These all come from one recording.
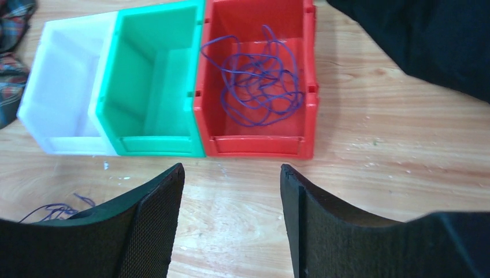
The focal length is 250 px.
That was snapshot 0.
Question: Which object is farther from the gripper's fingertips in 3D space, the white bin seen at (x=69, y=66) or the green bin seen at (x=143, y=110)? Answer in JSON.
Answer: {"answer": "white bin"}

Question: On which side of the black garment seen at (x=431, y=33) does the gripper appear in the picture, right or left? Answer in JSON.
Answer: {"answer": "left"}

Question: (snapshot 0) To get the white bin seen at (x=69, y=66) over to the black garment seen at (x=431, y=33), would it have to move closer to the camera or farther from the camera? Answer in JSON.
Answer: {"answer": "closer"}

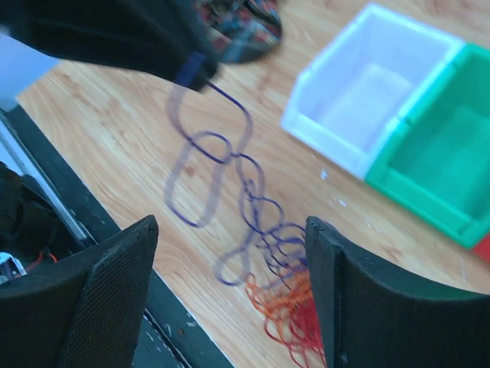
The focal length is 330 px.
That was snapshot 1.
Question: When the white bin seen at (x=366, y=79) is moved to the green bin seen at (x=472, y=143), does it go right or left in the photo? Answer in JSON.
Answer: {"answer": "right"}

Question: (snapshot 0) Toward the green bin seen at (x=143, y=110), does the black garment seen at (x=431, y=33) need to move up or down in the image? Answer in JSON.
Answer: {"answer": "down"}

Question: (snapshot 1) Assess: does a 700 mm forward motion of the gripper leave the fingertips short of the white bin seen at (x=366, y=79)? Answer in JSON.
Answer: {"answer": false}

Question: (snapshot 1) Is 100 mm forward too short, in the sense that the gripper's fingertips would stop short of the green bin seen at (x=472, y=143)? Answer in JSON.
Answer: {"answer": true}

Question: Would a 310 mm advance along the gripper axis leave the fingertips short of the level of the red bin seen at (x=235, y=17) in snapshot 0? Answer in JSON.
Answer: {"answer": false}

